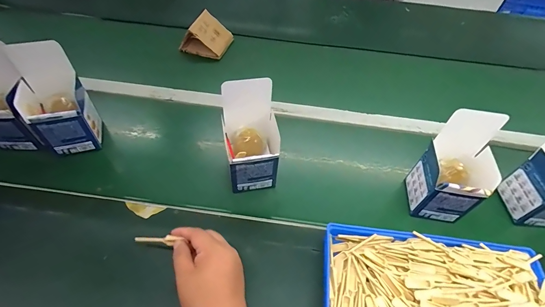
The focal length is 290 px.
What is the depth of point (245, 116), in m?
0.442
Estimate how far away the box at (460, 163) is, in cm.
47.4
